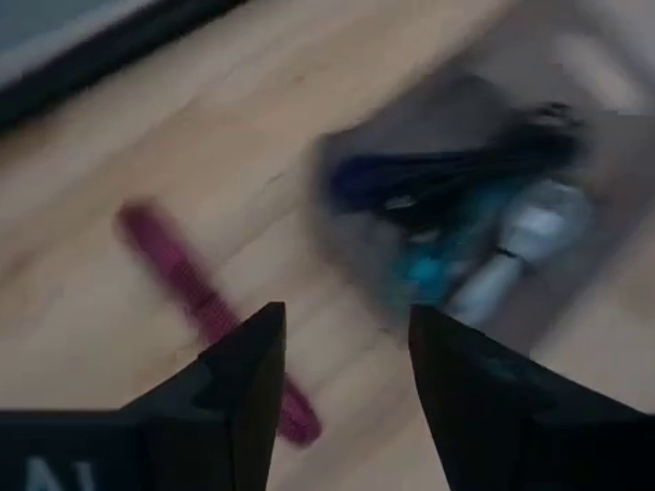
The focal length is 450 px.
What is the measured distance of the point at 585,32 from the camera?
35.5 cm

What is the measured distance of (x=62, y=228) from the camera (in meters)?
0.246

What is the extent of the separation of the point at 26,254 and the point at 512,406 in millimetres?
262

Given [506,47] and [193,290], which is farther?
[506,47]

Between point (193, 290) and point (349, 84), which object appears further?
point (349, 84)

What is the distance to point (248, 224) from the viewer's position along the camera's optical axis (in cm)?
27.0

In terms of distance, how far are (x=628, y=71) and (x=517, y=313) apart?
222 mm

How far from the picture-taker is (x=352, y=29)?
0.311m

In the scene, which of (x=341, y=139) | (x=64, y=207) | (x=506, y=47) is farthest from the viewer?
(x=506, y=47)

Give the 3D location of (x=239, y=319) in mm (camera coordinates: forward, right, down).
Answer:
(258, -52, 43)

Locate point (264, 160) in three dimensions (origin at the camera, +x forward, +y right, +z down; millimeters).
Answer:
(279, -40, -53)

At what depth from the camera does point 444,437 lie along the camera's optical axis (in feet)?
0.282

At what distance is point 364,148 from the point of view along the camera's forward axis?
29.5cm

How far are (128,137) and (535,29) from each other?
1.004ft

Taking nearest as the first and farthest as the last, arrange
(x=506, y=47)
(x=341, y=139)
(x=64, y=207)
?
(x=64, y=207) → (x=341, y=139) → (x=506, y=47)

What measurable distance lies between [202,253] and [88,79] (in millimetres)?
126

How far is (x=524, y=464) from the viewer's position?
2.40 inches

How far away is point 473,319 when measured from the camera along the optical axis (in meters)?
0.271

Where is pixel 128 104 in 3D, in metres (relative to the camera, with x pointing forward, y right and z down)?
(0.267, -0.121, -0.086)

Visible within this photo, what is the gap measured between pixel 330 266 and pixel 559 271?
0.160 m

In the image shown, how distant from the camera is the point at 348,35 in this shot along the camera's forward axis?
12.16 inches

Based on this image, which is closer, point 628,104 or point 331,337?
point 331,337

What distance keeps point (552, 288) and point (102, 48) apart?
324 mm
